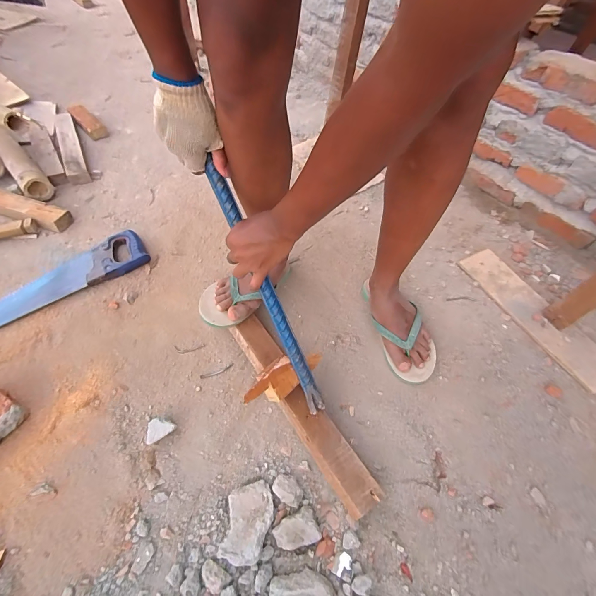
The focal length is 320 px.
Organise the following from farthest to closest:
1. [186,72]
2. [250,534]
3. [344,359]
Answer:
[344,359] → [250,534] → [186,72]

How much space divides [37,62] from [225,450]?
198.6cm

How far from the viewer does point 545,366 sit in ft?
2.292

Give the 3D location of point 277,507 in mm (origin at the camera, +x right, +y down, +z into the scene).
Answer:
(-34, 337, 516)

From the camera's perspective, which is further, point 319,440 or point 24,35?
point 24,35

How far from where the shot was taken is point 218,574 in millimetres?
449

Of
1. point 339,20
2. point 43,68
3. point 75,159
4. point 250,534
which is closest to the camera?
point 250,534

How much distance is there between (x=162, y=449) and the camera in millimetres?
570

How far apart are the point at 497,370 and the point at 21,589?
88.5 cm

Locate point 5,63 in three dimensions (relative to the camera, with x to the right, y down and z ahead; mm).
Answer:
(-1316, -1053, 1441)

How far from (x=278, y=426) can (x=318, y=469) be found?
0.104 m

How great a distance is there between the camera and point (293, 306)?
0.773 metres

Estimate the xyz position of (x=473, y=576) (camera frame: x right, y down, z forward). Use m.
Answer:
(0.261, 0.416, 0.478)

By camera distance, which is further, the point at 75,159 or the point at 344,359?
the point at 75,159

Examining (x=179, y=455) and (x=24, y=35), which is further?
(x=24, y=35)

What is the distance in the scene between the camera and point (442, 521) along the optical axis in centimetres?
52.3

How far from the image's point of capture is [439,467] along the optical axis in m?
0.571

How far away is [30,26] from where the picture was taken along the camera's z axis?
1.725 meters

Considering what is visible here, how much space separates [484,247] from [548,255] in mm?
177

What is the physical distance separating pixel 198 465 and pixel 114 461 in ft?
0.475

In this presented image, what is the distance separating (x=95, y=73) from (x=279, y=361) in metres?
1.674

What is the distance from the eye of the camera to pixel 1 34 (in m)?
1.613

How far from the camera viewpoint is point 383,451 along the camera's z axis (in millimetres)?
584
